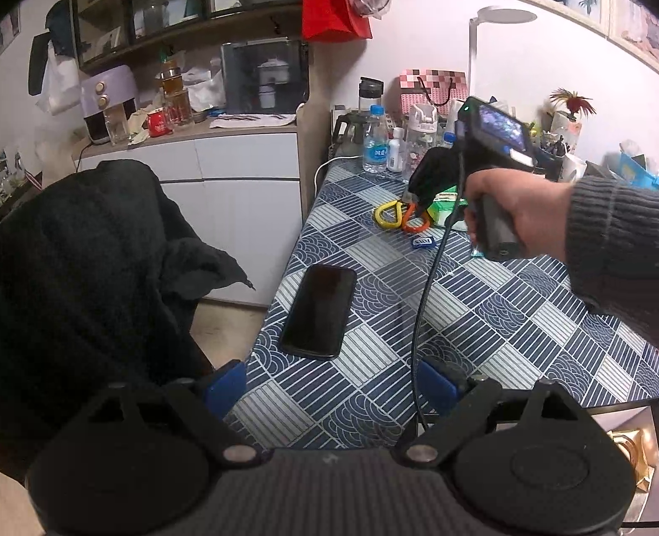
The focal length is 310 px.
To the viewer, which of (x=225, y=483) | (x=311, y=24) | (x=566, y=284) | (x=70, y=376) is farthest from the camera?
(x=311, y=24)

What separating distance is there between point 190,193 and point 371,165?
24.28 inches

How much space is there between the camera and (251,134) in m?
0.806

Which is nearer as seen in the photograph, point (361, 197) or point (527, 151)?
point (527, 151)

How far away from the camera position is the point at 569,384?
0.337 m

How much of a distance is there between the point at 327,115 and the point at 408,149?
1.452 feet

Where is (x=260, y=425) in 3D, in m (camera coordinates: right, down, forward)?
(-0.081, 0.183, 0.326)

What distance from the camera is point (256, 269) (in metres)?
1.178

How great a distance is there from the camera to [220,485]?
0.048m

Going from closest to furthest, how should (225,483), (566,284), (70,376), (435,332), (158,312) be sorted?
(225,483) → (70,376) → (158,312) → (435,332) → (566,284)

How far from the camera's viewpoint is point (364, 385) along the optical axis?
1.200ft

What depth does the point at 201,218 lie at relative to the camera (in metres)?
1.047

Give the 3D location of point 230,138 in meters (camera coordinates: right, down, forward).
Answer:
(-0.287, -0.380, 0.820)

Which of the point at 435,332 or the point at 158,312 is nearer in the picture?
the point at 158,312

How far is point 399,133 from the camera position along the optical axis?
28.66 inches

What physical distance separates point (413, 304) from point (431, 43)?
971 millimetres

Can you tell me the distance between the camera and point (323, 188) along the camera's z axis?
2.424 feet

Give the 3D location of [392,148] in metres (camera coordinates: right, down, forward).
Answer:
(0.162, -0.311, 0.758)

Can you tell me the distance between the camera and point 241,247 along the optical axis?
1.110m

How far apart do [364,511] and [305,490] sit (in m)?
0.012

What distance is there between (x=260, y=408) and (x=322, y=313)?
0.160 metres

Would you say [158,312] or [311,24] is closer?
[158,312]

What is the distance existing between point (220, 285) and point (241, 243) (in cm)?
63.4
